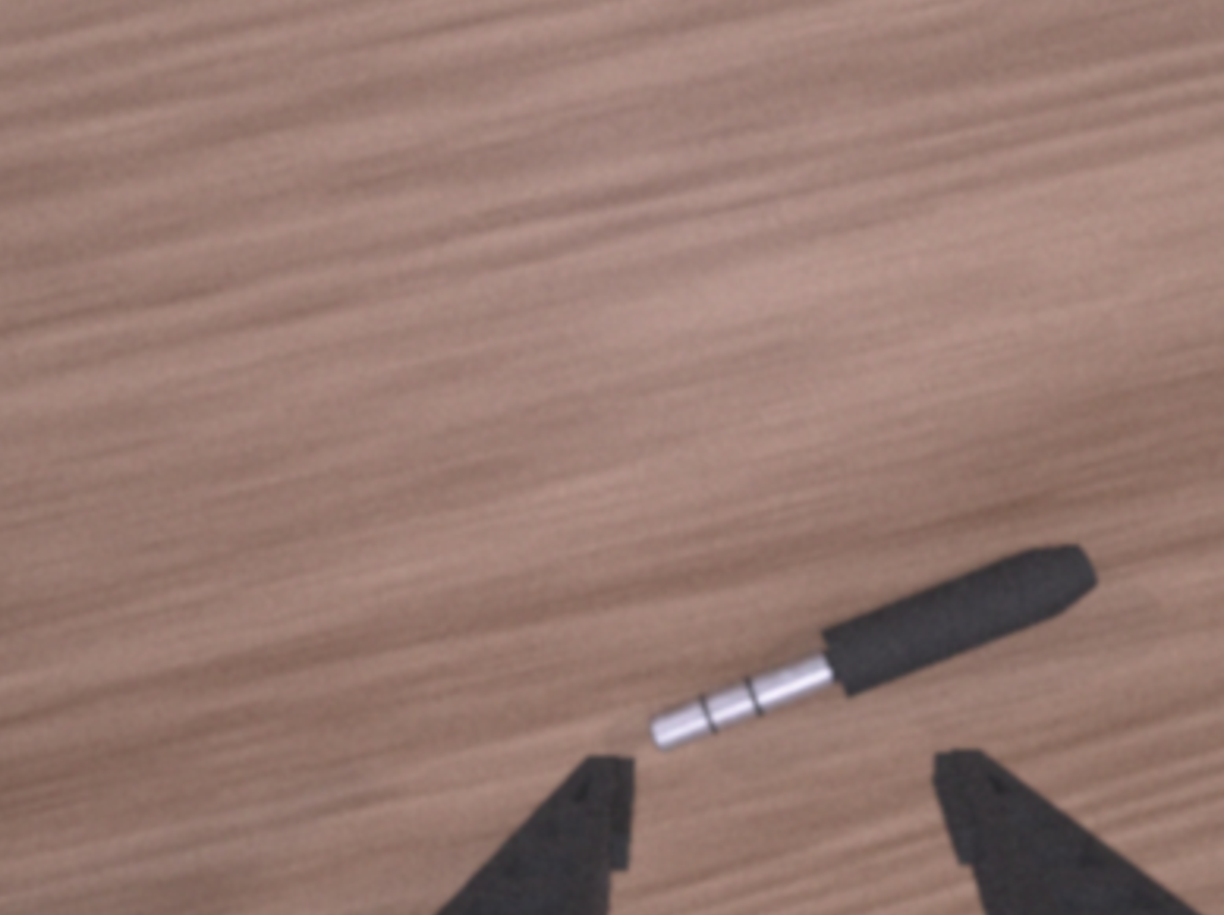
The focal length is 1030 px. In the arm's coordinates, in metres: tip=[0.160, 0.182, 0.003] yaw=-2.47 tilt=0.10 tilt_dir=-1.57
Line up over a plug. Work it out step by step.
Plug: at (895, 639)
Where the gripper would land: (746, 621)
Offset right in the picture: about 0.021 m
Offset up in the picture: about 0.001 m
Picture right, in the arm's axes = (cos(yaw), sin(yaw)) = (cos(-2.47), sin(-2.47)) = (-0.783, -0.622)
Picture up, in the arm's axes = (-sin(yaw), cos(yaw)) = (0.622, -0.783)
Move = offset right * picture right + offset up * picture up = 0.021 * (-0.783, -0.622) + 0.001 * (0.622, -0.783) = (-0.016, -0.014) m
Target = tip + move = (0.160, 0.182) + (-0.016, -0.014) = (0.144, 0.168) m
Distance to move = sqrt((-0.016)^2 + (-0.014)^2) = 0.021 m
Lined up already (within 0.02 m)? 0.021 >= 0.02, so no
